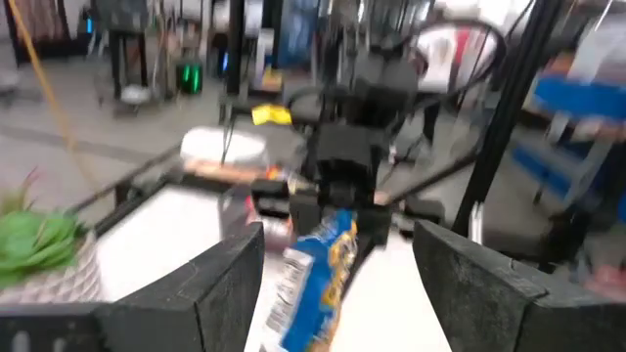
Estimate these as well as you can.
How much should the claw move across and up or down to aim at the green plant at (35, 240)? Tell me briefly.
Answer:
31.0 cm left and 12.1 cm down should do it.
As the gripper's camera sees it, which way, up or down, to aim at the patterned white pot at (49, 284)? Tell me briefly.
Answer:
Down from the camera's view.
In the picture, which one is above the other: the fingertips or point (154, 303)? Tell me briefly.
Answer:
The fingertips appear above point (154, 303) in the picture.
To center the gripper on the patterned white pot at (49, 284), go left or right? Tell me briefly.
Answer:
Left, no doubt.
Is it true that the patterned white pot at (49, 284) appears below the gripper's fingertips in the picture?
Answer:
Yes.
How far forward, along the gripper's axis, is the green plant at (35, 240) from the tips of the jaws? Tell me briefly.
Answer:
19.5 cm.
